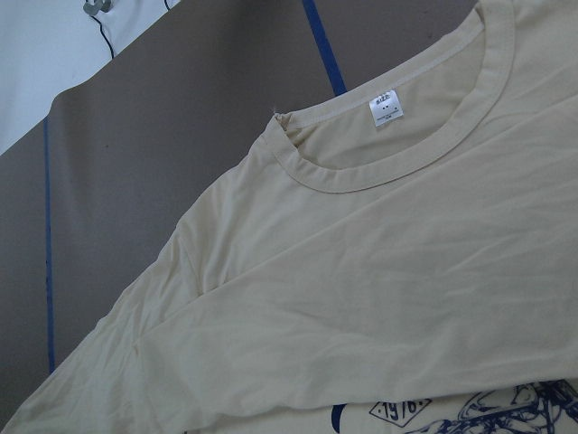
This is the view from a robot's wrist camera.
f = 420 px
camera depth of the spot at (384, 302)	0.272 metres
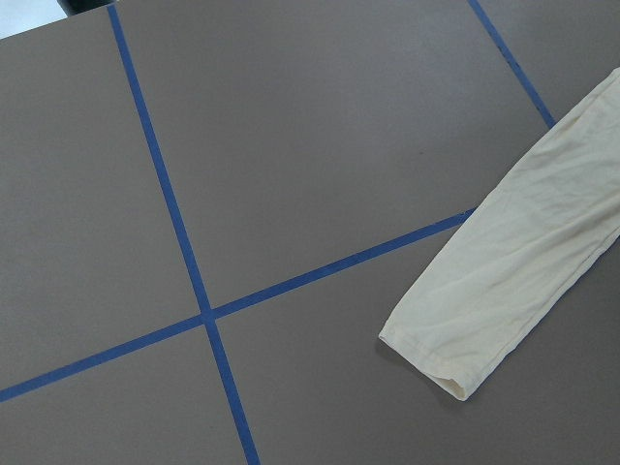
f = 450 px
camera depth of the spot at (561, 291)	0.416 metres
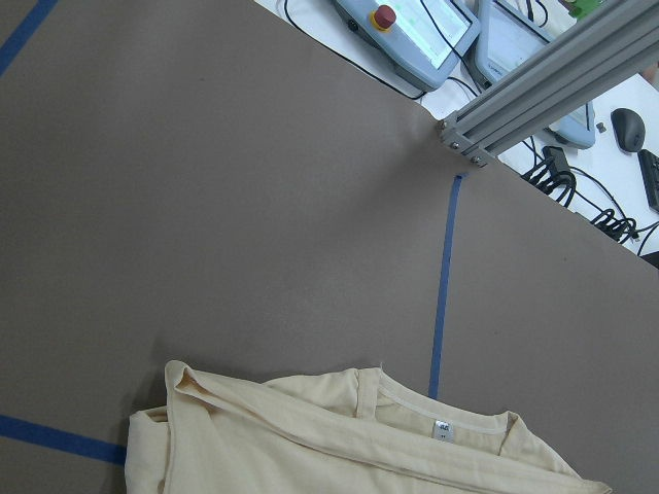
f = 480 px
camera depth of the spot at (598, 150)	0.946 metres
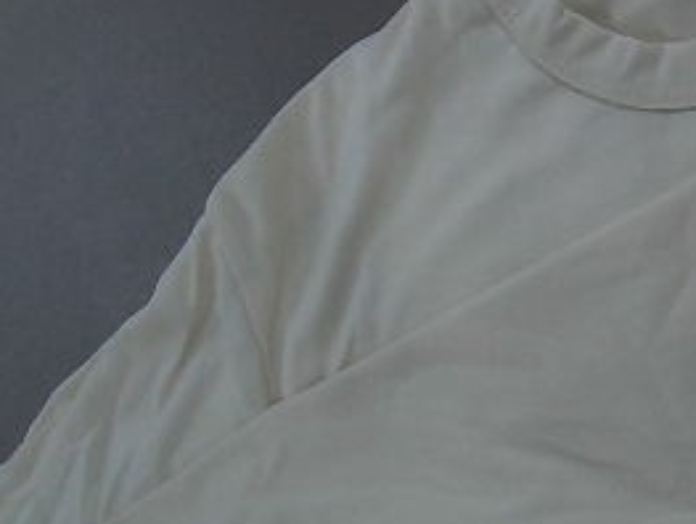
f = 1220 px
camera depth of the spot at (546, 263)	0.320 metres
